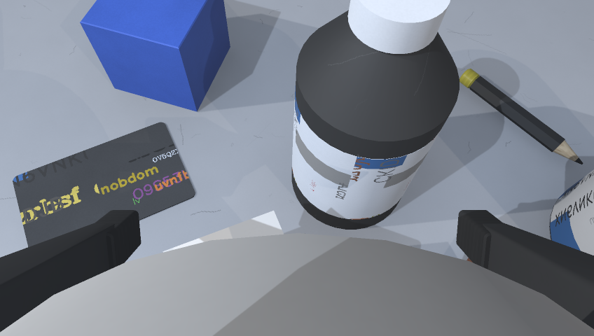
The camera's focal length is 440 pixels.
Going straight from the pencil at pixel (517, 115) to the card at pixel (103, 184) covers 24 centimetres.
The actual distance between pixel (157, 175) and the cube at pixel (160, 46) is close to 7 centimetres.
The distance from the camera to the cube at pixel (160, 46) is 22 centimetres.
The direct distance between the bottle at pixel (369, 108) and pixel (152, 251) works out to 14 centimetres.
